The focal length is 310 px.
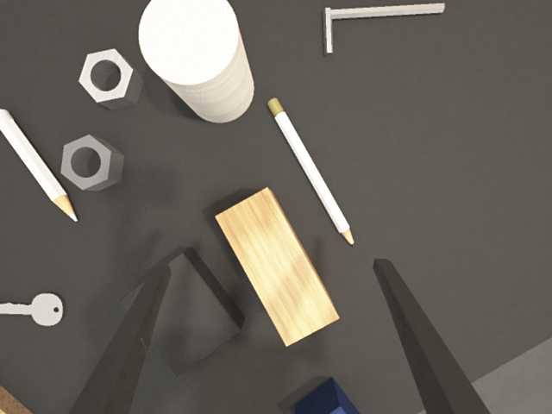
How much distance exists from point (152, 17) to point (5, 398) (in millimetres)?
274

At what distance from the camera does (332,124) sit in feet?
0.702

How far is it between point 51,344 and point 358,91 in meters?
0.285

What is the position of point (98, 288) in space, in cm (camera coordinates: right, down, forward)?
(-12.8, 5.9, 22.1)

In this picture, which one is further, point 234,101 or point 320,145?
point 320,145

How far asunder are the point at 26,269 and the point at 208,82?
7.75 inches

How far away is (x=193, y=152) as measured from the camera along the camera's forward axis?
21.8 cm

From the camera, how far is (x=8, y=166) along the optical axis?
22.2cm

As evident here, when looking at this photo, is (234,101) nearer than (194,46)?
No

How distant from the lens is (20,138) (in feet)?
0.700

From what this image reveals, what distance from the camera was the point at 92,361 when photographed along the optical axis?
22.2 centimetres

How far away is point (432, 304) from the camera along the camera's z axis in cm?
21.3

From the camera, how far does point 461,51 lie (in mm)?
210

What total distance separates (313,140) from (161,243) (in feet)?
0.427

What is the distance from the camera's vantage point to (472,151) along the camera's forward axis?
0.691 ft

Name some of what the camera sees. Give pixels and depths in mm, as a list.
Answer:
- box (191, 313): 196 mm
- hex key (371, 12): 207 mm
- block (278, 266): 165 mm
- nut (81, 157): 212 mm
- cylinder (198, 55): 145 mm
- pencil (310, 169): 208 mm

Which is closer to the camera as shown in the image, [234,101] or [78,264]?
[234,101]

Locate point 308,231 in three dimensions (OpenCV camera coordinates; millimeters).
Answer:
(23, 17, 215)
